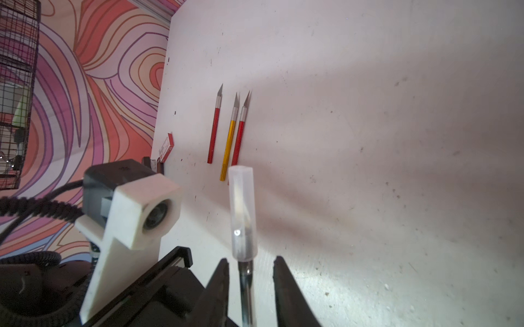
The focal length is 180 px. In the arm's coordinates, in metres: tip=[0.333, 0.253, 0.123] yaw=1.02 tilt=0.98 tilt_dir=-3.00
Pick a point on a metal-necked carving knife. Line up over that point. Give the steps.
Metal-necked carving knife: at (246, 285)
Going straight down, the gripper lands at: (254, 267)
Gap right in the picture ≈ -0.003 m
Gap up in the picture ≈ -0.009 m
Picture right, in the arm's axes = (cos(yaw), sin(yaw)) = (cos(1.02), sin(1.02)) = (0.523, 0.852)
Picture up, in the arm's axes = (-sin(yaw), cos(yaw)) = (-0.852, 0.523)
Move = gap right · picture right + gap up · picture up = -0.003 · (0.523, 0.852) + (-0.009) · (-0.852, 0.523) = (0.006, -0.007) m
Goal = tip + move = (0.333, 0.253) + (0.006, -0.007) = (0.339, 0.246) m
Length of the move = √(0.006² + (-0.007)²) = 0.009 m
Lined up to begin with (within 0.02 m)? 0.009 < 0.02, so yes
